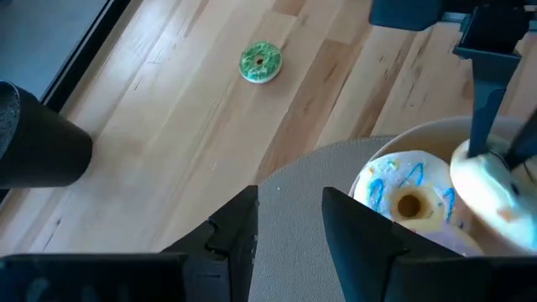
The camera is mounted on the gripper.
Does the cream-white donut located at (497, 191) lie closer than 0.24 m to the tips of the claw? yes
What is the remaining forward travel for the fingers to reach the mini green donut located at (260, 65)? approx. 0.215 m
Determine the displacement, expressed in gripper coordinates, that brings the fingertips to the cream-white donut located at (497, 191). 0.125 m right, 0.020 m down and 0.047 m forward
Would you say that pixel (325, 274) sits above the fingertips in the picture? no
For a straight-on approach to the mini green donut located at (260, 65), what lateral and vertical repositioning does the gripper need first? 0.022 m left and 0.044 m up
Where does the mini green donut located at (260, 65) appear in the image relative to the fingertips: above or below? above
